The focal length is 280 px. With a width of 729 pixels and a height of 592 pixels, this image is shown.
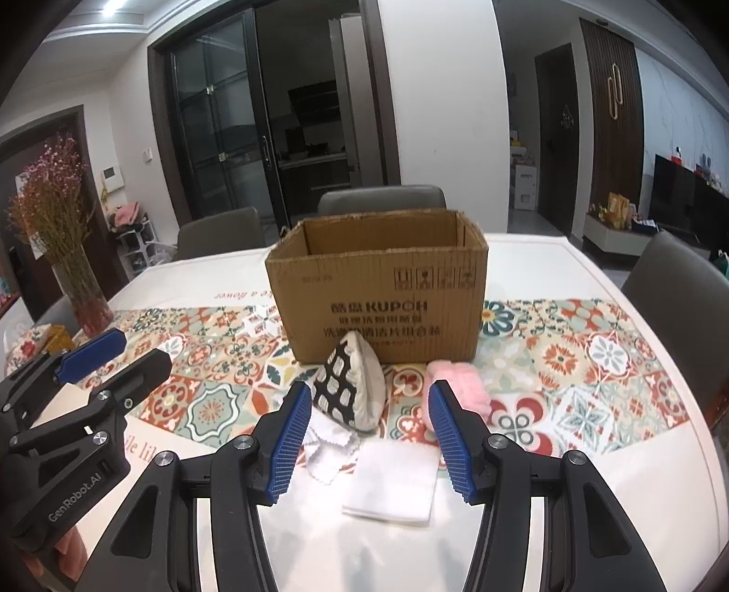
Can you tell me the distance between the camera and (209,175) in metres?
1.617

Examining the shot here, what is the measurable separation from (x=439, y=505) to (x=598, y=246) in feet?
8.241

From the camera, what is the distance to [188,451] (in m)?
0.257

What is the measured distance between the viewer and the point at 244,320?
0.479m

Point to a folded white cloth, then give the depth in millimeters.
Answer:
(393, 479), 221 millimeters

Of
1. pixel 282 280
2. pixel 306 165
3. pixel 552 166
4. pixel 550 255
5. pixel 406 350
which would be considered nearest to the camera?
pixel 282 280

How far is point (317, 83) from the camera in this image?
9.050 ft

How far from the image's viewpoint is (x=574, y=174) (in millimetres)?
2063

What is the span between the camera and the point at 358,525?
0.610 ft

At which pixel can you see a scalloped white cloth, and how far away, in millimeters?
[326, 449], 251 millimeters

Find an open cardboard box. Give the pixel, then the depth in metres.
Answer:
[379,300], 0.294 metres

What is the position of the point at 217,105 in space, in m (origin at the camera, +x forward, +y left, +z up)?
(1.325, 0.930, 1.231)

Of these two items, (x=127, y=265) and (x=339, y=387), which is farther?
(x=127, y=265)

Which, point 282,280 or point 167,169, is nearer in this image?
point 282,280

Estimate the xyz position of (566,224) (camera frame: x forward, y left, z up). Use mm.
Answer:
(2387, -2132, 799)

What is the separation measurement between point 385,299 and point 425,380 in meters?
0.099

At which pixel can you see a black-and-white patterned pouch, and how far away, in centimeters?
[354, 392], 26.6 centimeters

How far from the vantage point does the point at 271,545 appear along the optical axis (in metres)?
0.169

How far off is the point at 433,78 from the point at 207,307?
1397 mm

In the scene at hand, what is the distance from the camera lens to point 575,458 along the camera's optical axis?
0.057m

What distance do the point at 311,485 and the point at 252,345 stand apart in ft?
0.825
